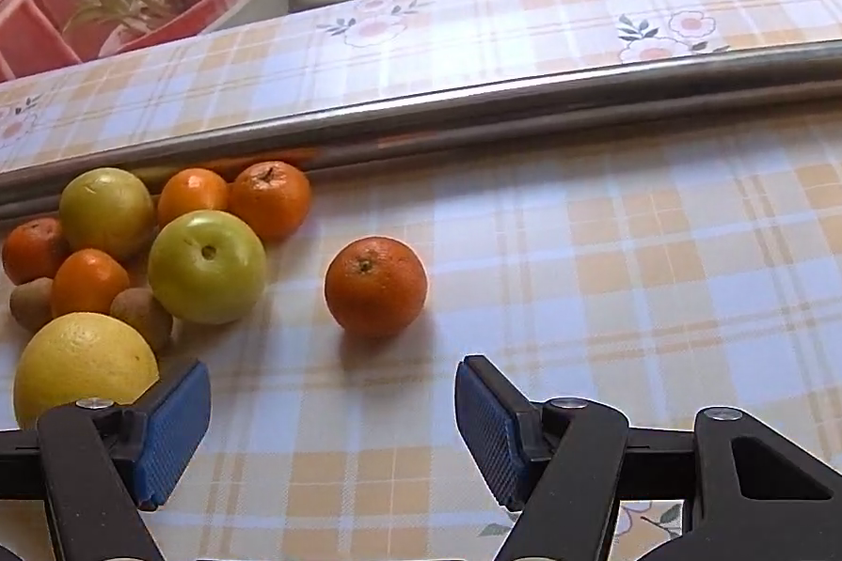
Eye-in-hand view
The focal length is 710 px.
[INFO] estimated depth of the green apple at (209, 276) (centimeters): 26.6
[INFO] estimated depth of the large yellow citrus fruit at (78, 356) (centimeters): 23.5
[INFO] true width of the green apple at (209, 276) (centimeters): 4.8
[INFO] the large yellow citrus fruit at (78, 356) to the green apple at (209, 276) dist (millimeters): 59
